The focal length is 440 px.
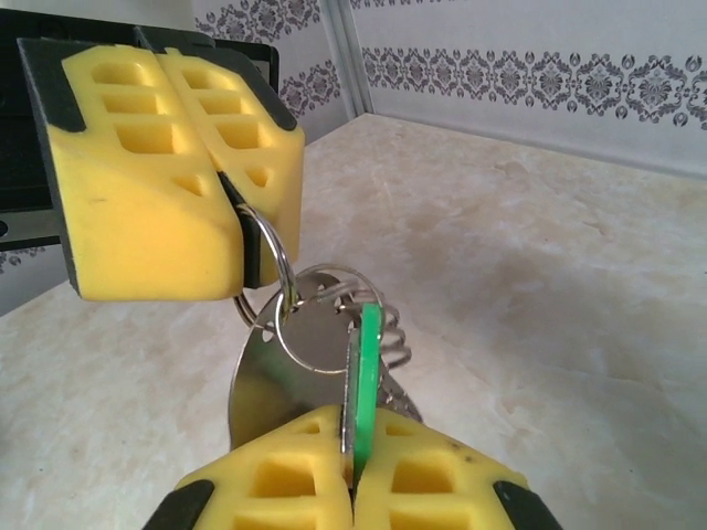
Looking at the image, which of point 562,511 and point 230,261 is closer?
point 230,261

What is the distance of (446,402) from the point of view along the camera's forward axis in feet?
1.051

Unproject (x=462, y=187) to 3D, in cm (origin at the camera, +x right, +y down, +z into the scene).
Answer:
(13.4, -10.2, 53.7)

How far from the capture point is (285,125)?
0.330 feet

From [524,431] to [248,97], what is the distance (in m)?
0.277

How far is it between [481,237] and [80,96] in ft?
1.363

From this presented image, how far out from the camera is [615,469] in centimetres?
25.8

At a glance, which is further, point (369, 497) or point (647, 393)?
point (647, 393)

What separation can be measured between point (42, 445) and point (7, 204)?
368mm

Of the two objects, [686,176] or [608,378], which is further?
[686,176]

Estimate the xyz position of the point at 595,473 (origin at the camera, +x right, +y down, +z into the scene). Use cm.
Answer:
(14.6, 12.3, 25.9)

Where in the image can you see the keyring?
[272, 236]

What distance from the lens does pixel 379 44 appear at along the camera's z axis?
0.740 m

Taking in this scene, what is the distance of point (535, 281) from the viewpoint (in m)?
0.390

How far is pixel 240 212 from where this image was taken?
78 mm

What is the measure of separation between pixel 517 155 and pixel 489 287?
250 mm

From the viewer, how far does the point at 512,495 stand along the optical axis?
2.36 inches

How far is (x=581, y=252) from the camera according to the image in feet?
1.316
